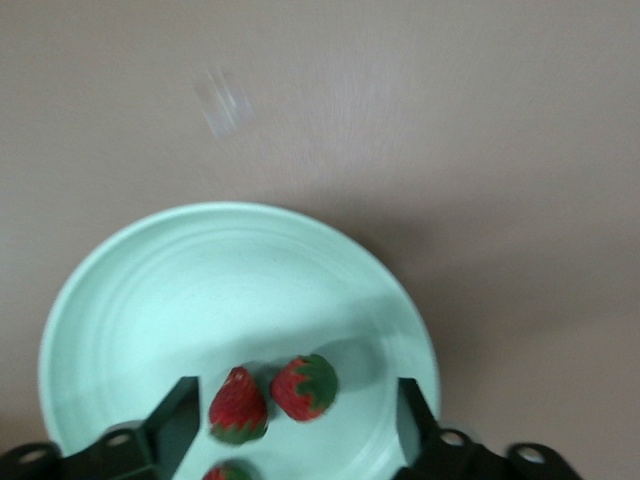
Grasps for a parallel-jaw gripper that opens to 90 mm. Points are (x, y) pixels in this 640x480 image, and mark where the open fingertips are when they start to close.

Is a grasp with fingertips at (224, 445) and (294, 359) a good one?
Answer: No

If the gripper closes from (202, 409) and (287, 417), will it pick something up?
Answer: Yes

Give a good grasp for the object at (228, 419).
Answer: [[220, 349], [250, 451]]

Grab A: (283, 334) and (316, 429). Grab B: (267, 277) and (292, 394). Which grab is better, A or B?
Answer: A

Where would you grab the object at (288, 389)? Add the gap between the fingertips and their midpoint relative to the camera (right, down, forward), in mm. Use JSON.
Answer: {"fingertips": [[302, 333], [304, 427]], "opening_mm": 52, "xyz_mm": [-10, 71, 200]}

